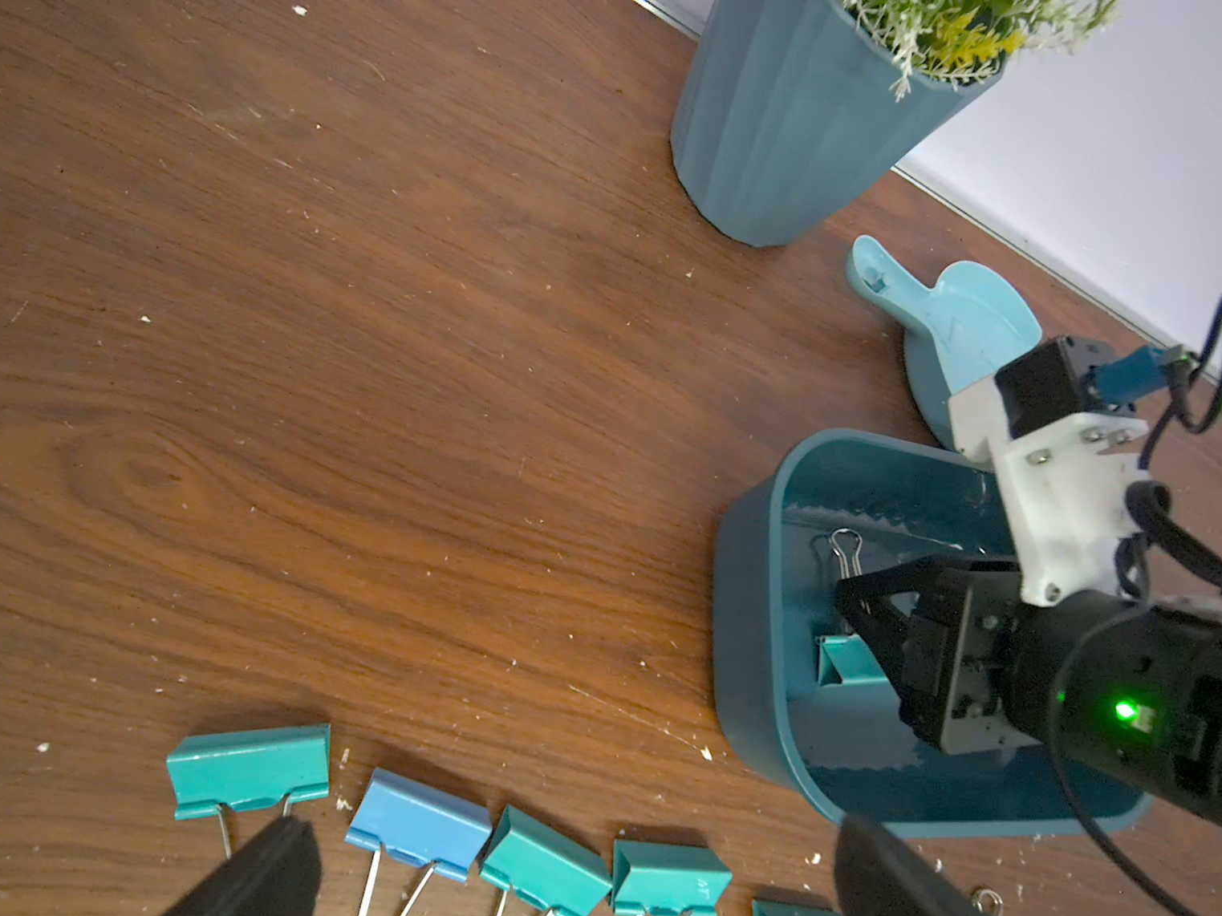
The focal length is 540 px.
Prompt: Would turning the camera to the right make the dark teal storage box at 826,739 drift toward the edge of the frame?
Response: no

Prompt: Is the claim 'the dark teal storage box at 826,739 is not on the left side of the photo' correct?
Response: yes

